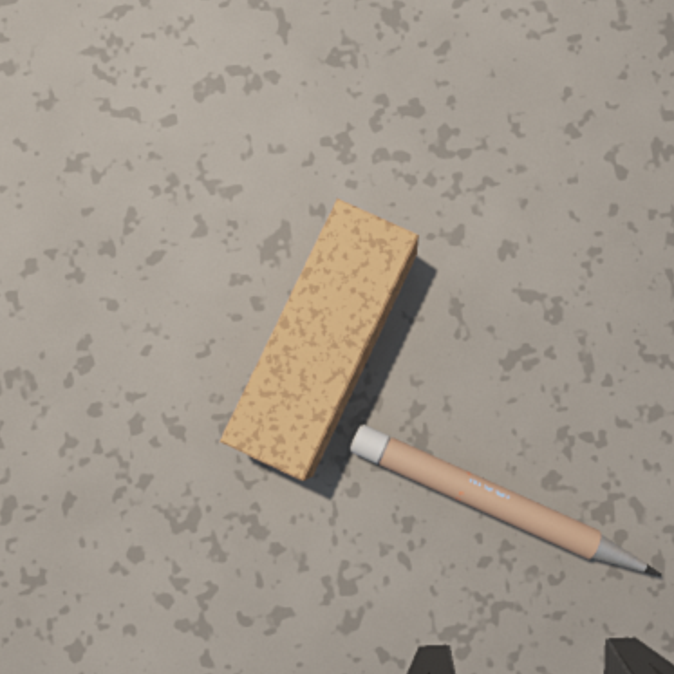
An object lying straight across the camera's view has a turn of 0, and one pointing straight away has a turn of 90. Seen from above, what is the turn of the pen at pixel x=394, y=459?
25 degrees
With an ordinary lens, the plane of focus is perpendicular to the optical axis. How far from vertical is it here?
79 degrees
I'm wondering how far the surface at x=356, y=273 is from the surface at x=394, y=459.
6 centimetres
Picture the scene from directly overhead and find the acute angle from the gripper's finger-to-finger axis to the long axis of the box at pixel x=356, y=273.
63 degrees
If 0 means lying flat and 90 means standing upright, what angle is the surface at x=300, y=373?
0 degrees
